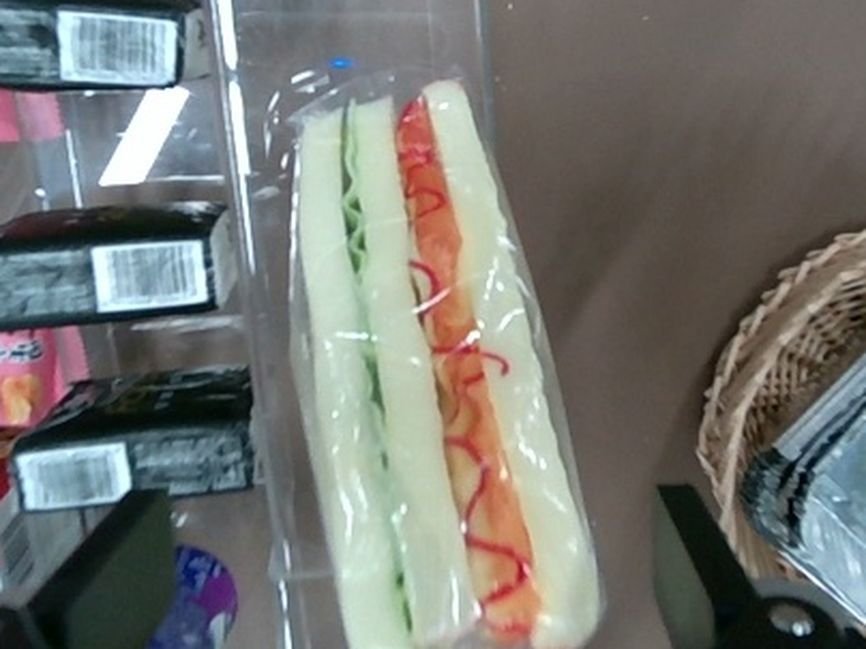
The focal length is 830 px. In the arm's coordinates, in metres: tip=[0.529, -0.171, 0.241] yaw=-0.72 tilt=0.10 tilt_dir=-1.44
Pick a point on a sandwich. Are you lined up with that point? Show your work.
Sandwich: pixel (431, 403)
Spot straight below the gripper: (419, 441)
Error right in the picture ≈ 0.003 m
Error up in the picture ≈ 0.005 m
Picture right, in the arm's axes = (cos(yaw), sin(yaw)) = (cos(-0.72), sin(-0.72)) = (0.752, -0.659)
Picture up, in the arm's axes = (-sin(yaw), cos(yaw)) = (0.659, 0.752)
Move = error right · picture right + error up · picture up = 0.003 · (0.752, -0.659) + 0.005 · (0.659, 0.752) = (0.006, 0.002) m
Goal = tip + move = (0.529, -0.171) + (0.006, 0.002) = (0.535, -0.169) m
Length of the move = √(0.006² + 0.002²) = 0.006 m
Lined up (within 0.02 m)? 0.006 < 0.02, so yes
